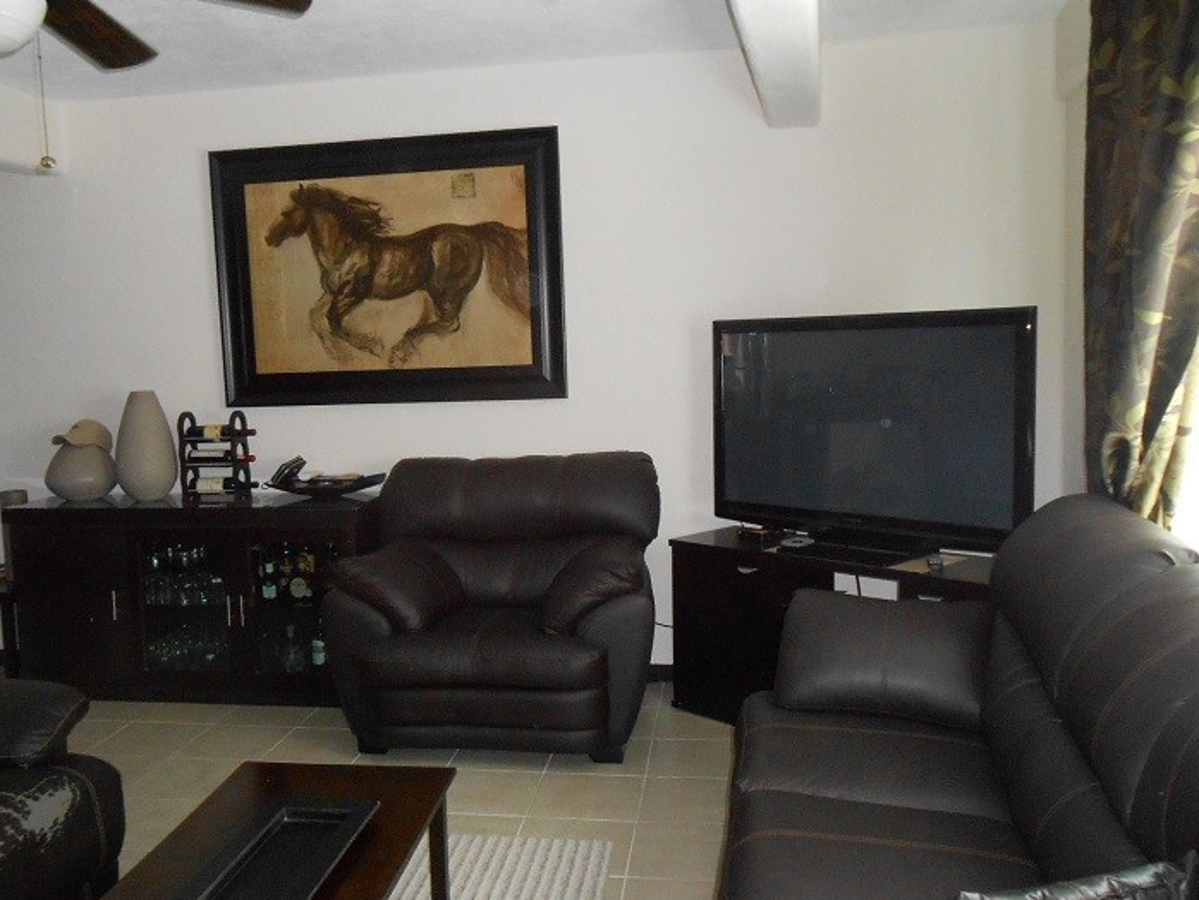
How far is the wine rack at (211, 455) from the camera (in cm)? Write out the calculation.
Endpoints: (236, 410), (236, 499)
Physical size ~ 36.8 cm
Size in pixels = 499 - 410 = 89 px
Focal length ~ 1030 px
Depth = focal length * physical size / size in pixels = 1030 * 36.8 / 89 = 425.9 cm
